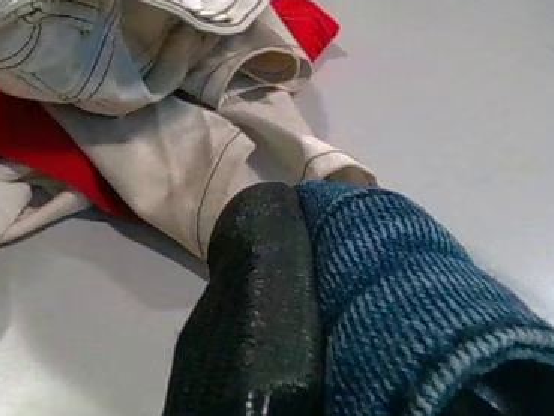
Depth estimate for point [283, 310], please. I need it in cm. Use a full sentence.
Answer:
Seen from the camera, point [283, 310] lies at a depth of 6.4 cm.
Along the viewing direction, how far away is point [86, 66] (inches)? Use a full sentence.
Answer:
The depth of point [86, 66] is 10.1 in.
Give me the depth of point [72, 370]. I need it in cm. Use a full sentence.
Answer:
Point [72, 370] lies at roughly 24.2 cm from the camera.
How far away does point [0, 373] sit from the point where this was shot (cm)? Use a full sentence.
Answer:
The camera is separated from point [0, 373] by 23.7 cm.
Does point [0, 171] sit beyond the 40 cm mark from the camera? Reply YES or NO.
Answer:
NO
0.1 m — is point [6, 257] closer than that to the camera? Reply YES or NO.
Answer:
NO
